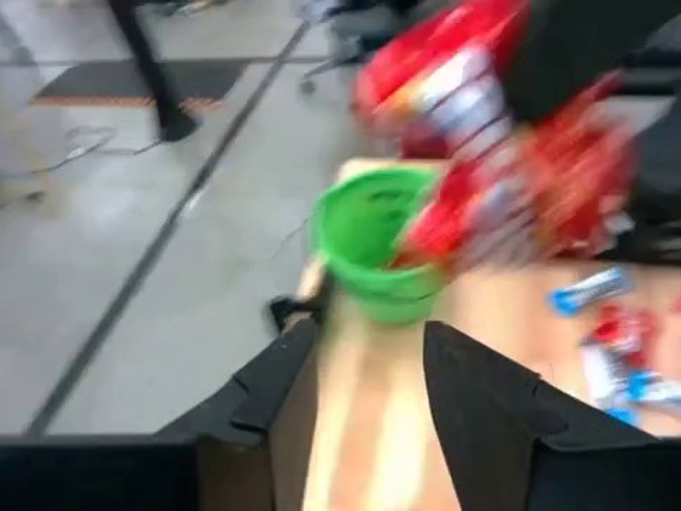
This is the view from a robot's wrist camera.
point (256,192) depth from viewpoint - 2.092m
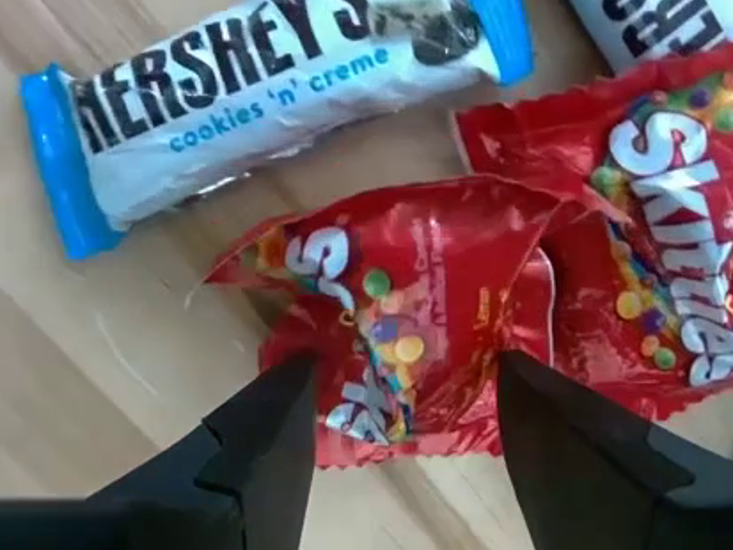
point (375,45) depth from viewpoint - 0.090m
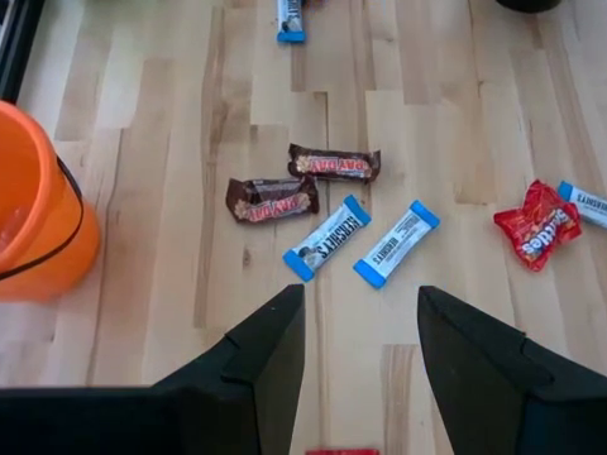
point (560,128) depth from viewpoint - 0.443m
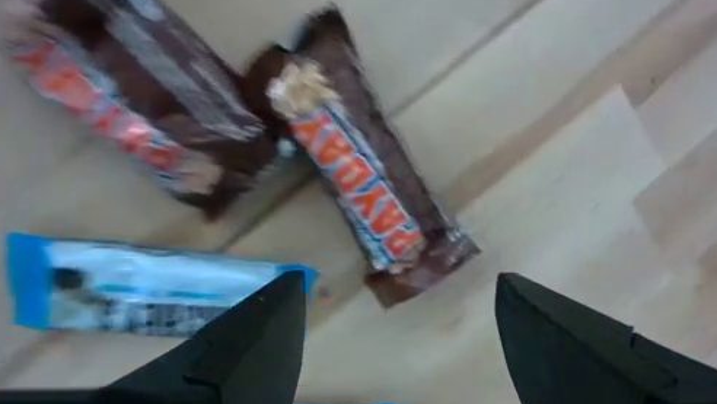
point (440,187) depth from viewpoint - 0.176m
